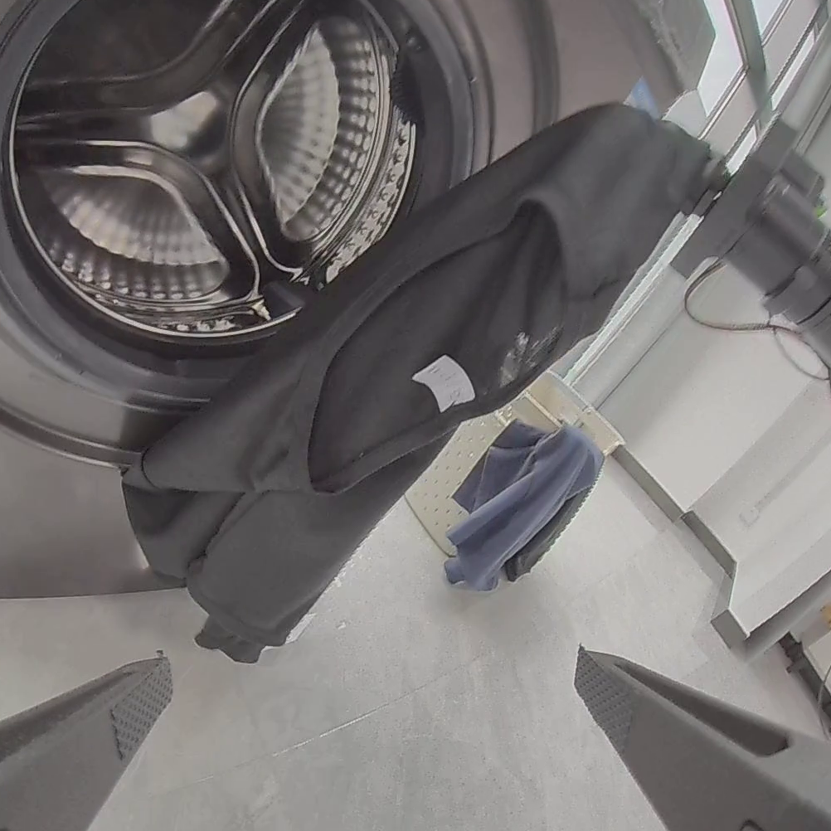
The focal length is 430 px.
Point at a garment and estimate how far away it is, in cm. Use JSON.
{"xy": [252, 501], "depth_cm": 30.2}
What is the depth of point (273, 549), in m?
0.31
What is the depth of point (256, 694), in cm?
46.5
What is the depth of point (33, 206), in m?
0.37
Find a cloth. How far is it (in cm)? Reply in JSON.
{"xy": [528, 474], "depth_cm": 67.3}
